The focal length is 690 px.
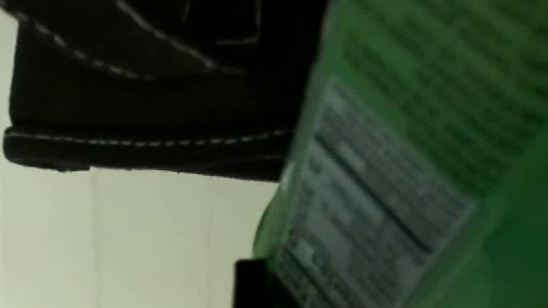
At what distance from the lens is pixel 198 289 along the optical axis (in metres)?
0.415

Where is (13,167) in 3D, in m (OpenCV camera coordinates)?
(-0.178, 0.010, 0.470)

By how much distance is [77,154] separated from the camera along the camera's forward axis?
0.222 metres

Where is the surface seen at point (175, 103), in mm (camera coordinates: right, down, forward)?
(-30, -15, 213)

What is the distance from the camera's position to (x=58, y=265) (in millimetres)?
457

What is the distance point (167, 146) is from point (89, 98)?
32mm

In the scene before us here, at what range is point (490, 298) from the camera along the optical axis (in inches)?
4.32

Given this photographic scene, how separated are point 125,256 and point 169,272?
0.111ft

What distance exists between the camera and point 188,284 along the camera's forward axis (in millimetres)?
418

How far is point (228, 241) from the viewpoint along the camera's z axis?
0.407 meters

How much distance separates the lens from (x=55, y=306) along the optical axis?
459 mm

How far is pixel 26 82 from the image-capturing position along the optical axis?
231 millimetres

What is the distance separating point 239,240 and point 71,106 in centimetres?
19.7

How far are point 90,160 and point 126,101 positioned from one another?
22 mm

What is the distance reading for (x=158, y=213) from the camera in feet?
1.396

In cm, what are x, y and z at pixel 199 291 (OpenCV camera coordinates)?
(-4.6, 8.4, 41.5)

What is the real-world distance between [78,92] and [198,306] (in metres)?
0.223
